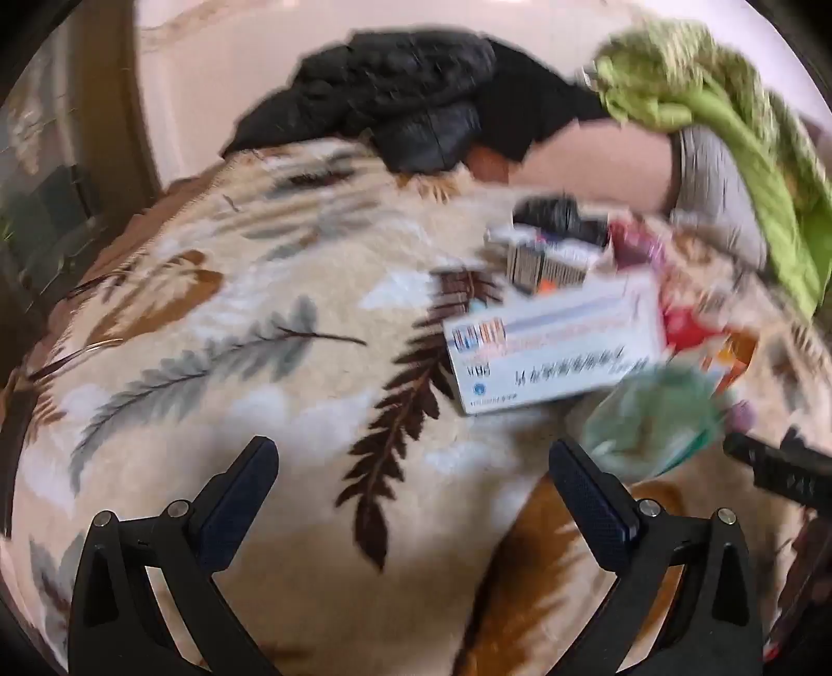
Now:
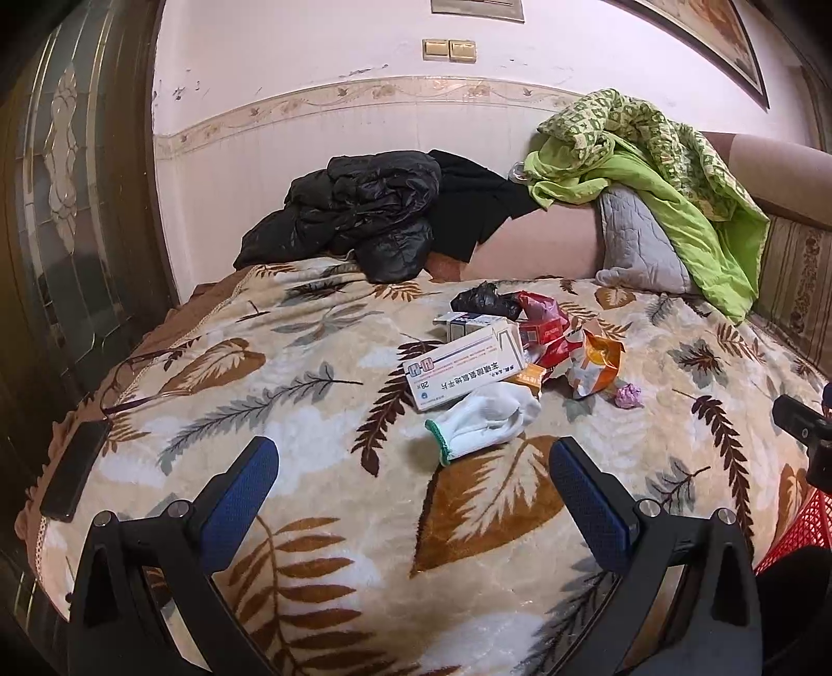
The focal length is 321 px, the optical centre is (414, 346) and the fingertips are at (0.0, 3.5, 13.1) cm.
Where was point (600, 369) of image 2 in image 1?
[723, 374]
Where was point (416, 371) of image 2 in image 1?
[468, 341]
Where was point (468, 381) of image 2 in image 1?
[566, 375]
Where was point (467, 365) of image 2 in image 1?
[569, 344]
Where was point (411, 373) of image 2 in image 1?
[459, 343]
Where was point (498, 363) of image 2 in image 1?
[626, 348]
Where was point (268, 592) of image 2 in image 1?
out of view
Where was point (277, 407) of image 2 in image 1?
[216, 385]
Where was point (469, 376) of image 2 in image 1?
[569, 365]
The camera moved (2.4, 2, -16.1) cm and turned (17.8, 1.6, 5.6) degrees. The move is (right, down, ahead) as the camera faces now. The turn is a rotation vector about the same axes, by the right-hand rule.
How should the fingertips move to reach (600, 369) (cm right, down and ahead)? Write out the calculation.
Same point in image 1: (723, 374)
Lens distortion: too large to triangulate
Estimated depth ~ 29.3 cm
Right of the camera ~ 19.4 cm
Down from the camera ~ 2.5 cm
Offset = (right, down, depth) - fingertips = (19.4, 2.5, 29.3) - (0.0, 3.5, 13.1) = (19.4, -1.0, 16.2) cm
Is that point where the fingertips would close? no
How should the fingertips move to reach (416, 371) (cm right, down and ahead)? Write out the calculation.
Same point in image 1: (468, 341)
Lens distortion: small
Corrected for the turn = (468, 341) rotated by (-17.8, -1.6, -5.6) degrees = (465, 438)
Disparity in y = 438 - 371 = 67 px
Pixels from centre = 438 - 346 = 92 px
Depth = (focal length * move down - pixels from centre * move ahead) / disparity = (321 * 2 - 92 * (-16.1)) / 67 = (642 - (-1481.2)) / 67 = 2123.2 / 67 = 31.7 cm
Right of the camera = (x - centre x) * depth / focal length = (416 - 414) * 31.7 / 321 = 0.2 cm
Down from the camera = (y - centre y) * depth / focal length = (371 - 346) * 31.7 / 321 = 2.5 cm
Offset = (right, down, depth) - fingertips = (0.2, 2.5, 31.7) - (0.0, 3.5, 13.1) = (0.2, -1.0, 18.6) cm
Is that point where the fingertips would close? no
